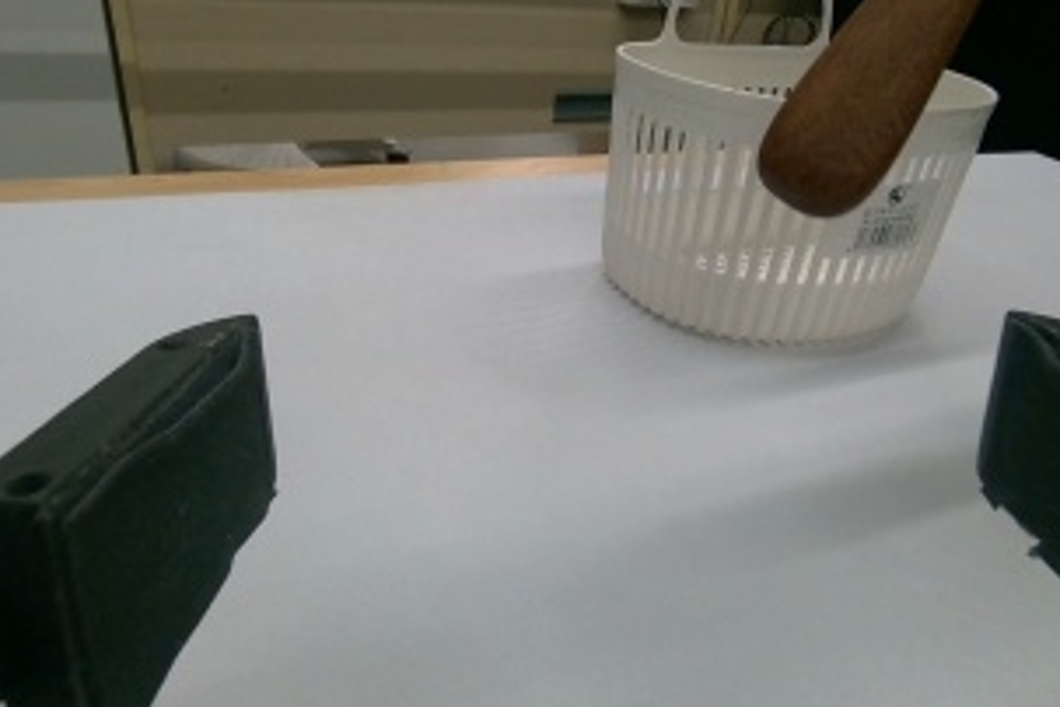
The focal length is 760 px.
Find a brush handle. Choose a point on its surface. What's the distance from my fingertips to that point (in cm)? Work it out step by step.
Where the fingertips would meet: at (608, 348), depth ≈ 11.4 cm
Brush handle: at (897, 43), depth ≈ 18.1 cm
Ahead = object depth − fingertip depth = 18.1 − 11.4 = 6.7 cm
Right of the fingertips ≈ 7.5 cm
Down from the fingertips ≈ -6.8 cm
Total distance = √(ahead² + right² + down²) = √(6.7² + 7.5² + (-6.8)²) = 12.1 cm
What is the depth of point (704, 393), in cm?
27.8
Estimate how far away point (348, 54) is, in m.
1.391
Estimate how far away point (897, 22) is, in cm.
18.2
